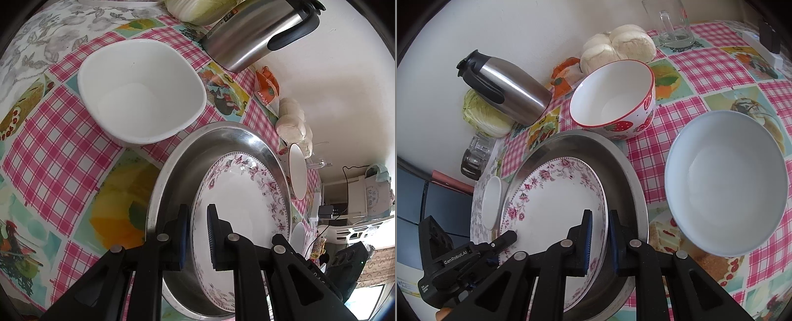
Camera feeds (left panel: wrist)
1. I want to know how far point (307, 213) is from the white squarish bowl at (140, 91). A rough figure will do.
That's roughly 57 centimetres.
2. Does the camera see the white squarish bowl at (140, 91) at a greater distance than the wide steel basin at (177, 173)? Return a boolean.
True
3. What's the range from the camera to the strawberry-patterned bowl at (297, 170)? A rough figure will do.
28 centimetres from the camera.
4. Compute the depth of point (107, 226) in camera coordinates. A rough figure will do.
12 centimetres, roughly.
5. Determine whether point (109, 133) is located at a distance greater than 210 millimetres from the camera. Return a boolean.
False
